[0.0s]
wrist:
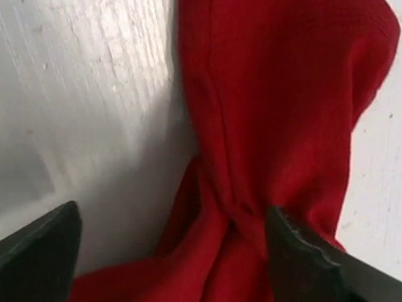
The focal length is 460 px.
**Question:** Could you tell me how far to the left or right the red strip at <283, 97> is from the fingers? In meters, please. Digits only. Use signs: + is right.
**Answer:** 0.039

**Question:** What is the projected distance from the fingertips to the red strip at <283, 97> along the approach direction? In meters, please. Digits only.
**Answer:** 0.038

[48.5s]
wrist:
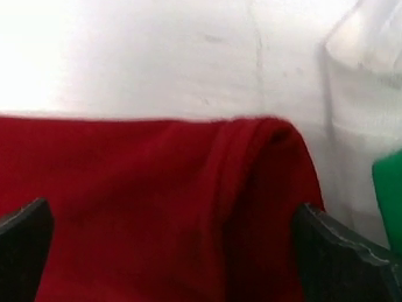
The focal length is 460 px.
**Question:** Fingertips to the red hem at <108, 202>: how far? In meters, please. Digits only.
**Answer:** 0.026

